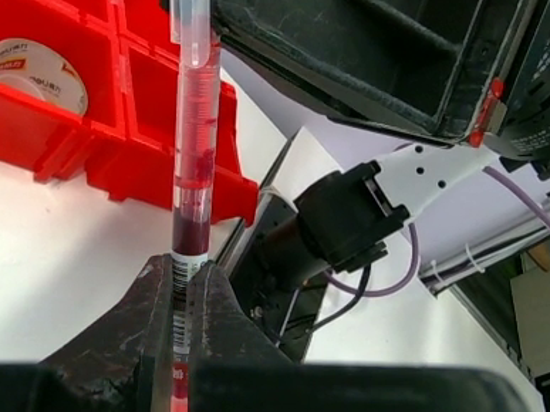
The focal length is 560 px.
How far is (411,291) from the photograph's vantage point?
2.669 feet

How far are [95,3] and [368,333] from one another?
468 mm

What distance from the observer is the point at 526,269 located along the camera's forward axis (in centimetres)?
401.4

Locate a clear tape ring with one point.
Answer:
(36, 71)

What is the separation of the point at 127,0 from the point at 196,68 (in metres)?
0.502

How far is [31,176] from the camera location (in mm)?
421

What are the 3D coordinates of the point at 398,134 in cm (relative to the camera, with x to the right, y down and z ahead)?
(3.7, -2.2, 17.4)

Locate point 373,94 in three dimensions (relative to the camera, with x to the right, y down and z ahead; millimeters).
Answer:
(25, -28, 146)

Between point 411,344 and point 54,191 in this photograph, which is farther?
point 411,344

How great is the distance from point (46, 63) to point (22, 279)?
0.616ft

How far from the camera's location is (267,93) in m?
0.798

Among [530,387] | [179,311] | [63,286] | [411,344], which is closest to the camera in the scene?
[179,311]

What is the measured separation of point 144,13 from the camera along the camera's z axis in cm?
58.7

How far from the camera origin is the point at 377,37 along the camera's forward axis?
153 millimetres

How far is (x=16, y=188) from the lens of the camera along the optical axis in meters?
0.404

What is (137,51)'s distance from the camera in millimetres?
480

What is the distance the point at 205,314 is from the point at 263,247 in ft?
1.511

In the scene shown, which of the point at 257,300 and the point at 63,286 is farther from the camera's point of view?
the point at 257,300
